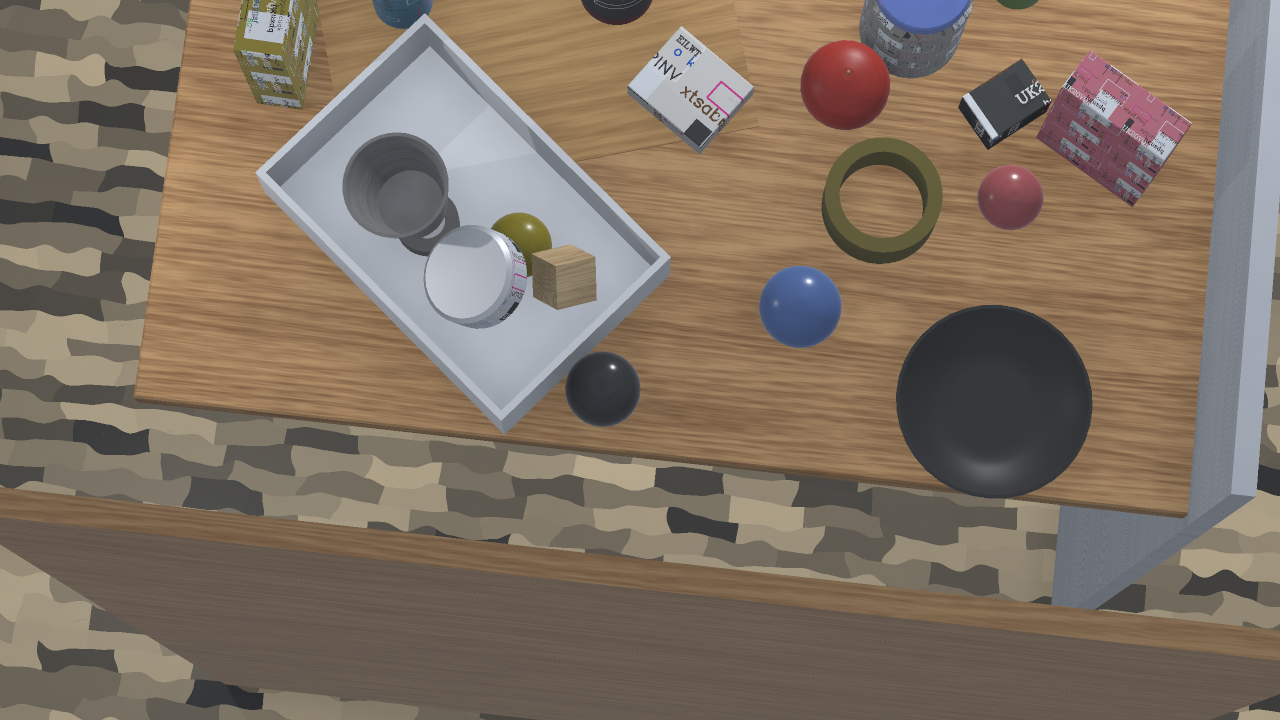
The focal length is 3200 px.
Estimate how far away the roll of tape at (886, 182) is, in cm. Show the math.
Real size ≈ 10.9 cm
Edge pixels: (861, 260), (901, 140)
Apparent size = √((901 - 861)² + (260 - 140)²) = 126 px
Depth = focal length × real size / apparent size = 3200 × 10.9 / 126 = 276.8 cm
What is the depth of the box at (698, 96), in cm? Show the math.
Real size ≈ 8.7 cm
Edge pixels: (652, 58), (728, 121)
Apparent size = √((728 - 652)² + (121 - 58)²) = 99 px
Depth = focal length × real size / apparent size = 3200 × 8.7 / 99 = 281.2 cm
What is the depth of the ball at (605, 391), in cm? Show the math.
Real size ≈ 6.4 cm
Edge pixels: (576, 362), (629, 415)
Apparent size = √((629 - 576)² + (415 - 362)²) = 75 px
Depth = focal length × real size / apparent size = 3200 × 6.4 / 75 = 273.1 cm
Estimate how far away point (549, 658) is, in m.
2.782
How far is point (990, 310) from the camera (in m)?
2.748
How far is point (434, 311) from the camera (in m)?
2.775
